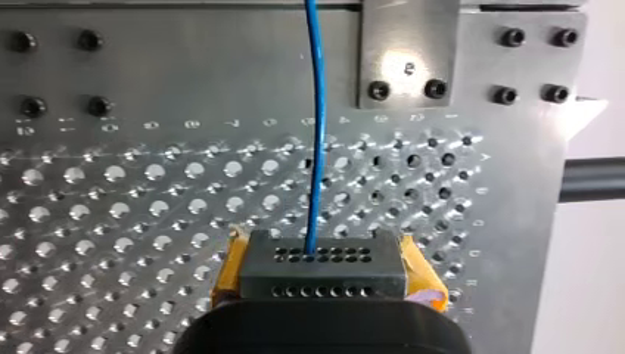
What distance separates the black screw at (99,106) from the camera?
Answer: 21.8 cm
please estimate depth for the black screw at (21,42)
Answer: 20.6 cm
